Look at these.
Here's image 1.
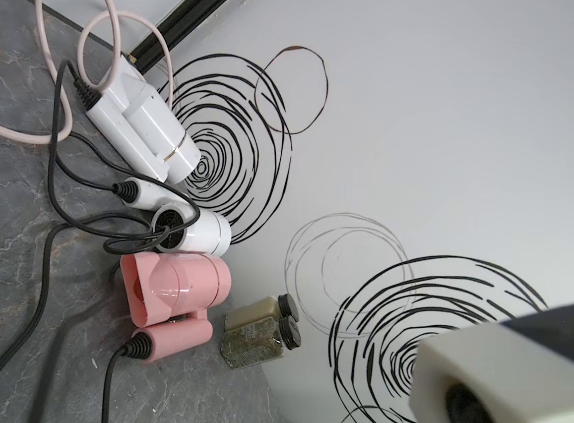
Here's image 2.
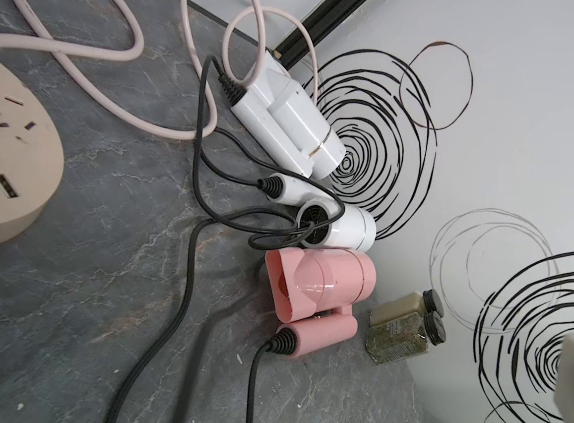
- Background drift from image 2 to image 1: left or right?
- left
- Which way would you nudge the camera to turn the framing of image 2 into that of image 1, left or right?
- right
